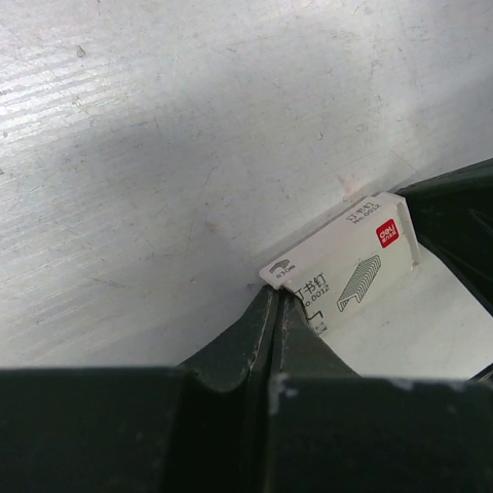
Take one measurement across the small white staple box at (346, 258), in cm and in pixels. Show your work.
Real span ≈ 3.2 cm
Opposite edges: (324, 226), (375, 298)
Apparent span = sqrt((375 - 324)^2 + (298 - 226)^2) = 88 px
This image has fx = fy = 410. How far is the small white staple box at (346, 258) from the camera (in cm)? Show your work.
Depth = focal length * real span / apparent span = 410 * 3.2 / 88 = 14.9 cm
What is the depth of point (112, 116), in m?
0.117
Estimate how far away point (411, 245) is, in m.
0.152
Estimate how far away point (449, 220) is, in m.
0.137
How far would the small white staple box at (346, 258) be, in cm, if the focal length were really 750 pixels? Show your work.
Depth = focal length * real span / apparent span = 750 * 3.2 / 88 = 27.3 cm
